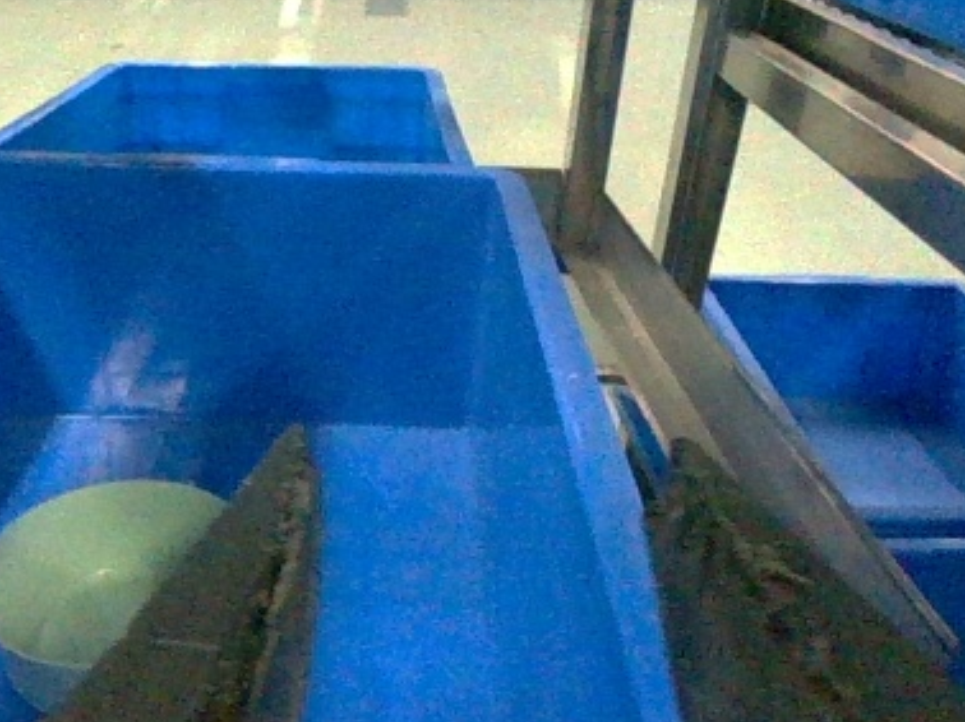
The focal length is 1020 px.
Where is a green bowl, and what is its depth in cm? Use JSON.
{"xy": [80, 580], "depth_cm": 48.4}
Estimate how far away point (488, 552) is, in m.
0.52
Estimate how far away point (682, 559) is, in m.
0.09
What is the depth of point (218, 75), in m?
1.03
